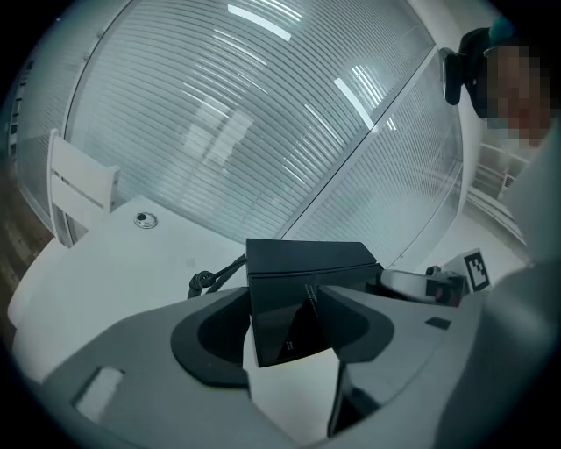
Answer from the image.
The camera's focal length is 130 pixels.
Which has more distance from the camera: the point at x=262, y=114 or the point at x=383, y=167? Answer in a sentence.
It's the point at x=383, y=167.
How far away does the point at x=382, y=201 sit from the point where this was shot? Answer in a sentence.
It's about 57.3 cm away.
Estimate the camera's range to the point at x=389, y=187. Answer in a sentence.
The camera is 53.9 cm from the point at x=389, y=187.
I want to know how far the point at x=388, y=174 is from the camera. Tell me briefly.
Somewhere near 50.2 cm.
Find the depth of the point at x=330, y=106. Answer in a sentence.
I'd say 32.7 cm.
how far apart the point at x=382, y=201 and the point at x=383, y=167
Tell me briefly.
Roughly 17.4 cm in a straight line.
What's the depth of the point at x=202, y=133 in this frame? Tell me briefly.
30.3 cm or so.
